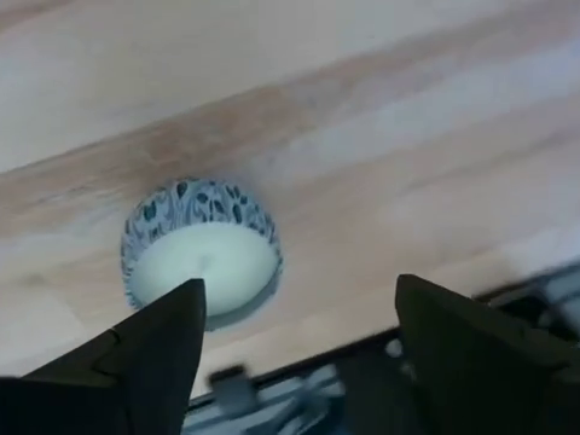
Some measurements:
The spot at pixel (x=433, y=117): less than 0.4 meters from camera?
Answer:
yes
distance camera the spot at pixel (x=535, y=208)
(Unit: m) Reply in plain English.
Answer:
Approximately 0.242 meters.
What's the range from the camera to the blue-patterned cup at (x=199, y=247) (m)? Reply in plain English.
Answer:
The camera is 0.139 meters from the blue-patterned cup at (x=199, y=247).
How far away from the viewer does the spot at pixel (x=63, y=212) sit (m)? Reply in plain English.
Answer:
About 0.150 meters from the camera.
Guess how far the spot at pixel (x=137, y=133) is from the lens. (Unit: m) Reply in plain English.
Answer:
It's 0.141 meters away.
